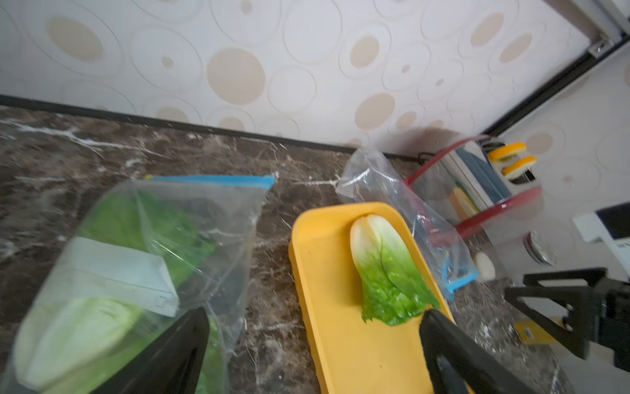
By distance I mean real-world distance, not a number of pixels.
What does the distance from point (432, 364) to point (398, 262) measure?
0.938 feet

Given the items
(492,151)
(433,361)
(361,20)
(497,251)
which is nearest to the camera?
(433,361)

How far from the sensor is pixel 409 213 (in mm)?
463

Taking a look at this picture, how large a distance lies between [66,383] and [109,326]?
42 millimetres

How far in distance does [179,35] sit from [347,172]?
0.364m

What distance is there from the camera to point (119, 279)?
0.675 ft

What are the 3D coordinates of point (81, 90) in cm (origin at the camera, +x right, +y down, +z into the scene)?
(-38.9, -16.8, 37.1)

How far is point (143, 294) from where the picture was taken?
211 mm

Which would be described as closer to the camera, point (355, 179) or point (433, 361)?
point (433, 361)

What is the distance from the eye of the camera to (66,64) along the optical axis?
1.113 feet

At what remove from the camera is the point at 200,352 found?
9.3cm

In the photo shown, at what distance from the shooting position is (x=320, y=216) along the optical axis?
0.382 meters

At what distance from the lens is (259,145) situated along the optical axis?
48.4 centimetres

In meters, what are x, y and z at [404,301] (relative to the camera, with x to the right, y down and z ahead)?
(0.136, 0.145, 0.324)

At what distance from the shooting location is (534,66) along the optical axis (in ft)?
1.755

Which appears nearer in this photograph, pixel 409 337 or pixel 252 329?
pixel 252 329

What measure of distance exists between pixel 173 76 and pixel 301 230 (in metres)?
0.340

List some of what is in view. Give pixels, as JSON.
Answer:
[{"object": "zipper bag", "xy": [191, 218]}]
